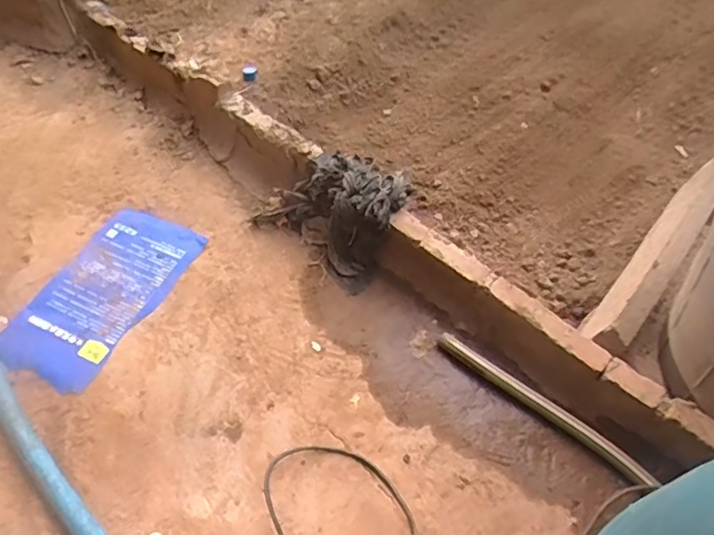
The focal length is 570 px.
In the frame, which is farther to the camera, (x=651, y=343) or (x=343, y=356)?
(x=651, y=343)

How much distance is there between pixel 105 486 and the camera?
0.94m

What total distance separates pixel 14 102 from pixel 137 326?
988 millimetres

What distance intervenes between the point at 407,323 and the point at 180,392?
18.72 inches

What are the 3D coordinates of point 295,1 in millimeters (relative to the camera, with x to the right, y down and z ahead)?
(-290, -1246, 2669)

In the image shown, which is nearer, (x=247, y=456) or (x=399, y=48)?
(x=247, y=456)

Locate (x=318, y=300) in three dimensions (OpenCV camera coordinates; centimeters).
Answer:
(-8.4, 7.1, 122.5)

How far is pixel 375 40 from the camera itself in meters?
2.42

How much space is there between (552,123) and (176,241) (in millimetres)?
1565

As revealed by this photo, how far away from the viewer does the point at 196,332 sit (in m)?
1.14

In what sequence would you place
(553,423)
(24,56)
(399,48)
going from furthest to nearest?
1. (399,48)
2. (24,56)
3. (553,423)

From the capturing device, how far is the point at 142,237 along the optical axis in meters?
1.31

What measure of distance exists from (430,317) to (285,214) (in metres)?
0.42

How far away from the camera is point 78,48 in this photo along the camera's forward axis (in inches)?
72.87

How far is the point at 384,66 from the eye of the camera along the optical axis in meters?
2.33

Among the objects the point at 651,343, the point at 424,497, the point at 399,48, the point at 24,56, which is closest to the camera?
the point at 424,497

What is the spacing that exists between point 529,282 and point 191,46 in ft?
5.21

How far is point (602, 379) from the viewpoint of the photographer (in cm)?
105.6

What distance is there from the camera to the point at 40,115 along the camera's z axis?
1.63m

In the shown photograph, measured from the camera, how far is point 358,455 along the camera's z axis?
39.64 inches

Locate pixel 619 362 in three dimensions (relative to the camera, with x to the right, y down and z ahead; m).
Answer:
(0.465, 0.170, 1.047)

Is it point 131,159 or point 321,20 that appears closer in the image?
point 131,159

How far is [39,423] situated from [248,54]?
64.61 inches
